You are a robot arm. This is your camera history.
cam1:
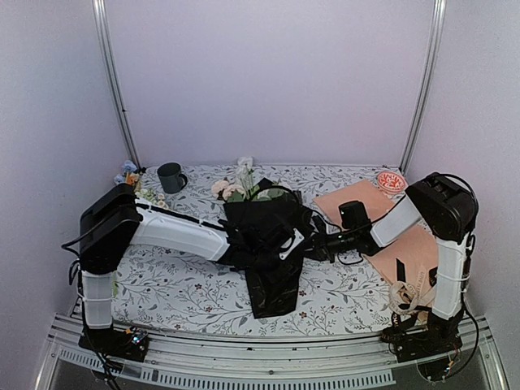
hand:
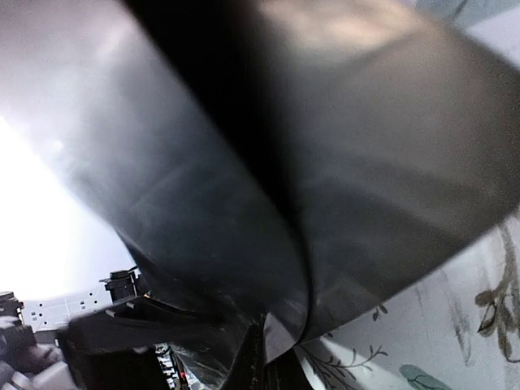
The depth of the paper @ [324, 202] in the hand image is 64 mm.
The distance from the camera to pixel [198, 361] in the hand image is 171 mm.
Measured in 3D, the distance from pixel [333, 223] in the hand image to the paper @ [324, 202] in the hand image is 5 mm.
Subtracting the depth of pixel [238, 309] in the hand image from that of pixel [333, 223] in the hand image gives -58 mm.
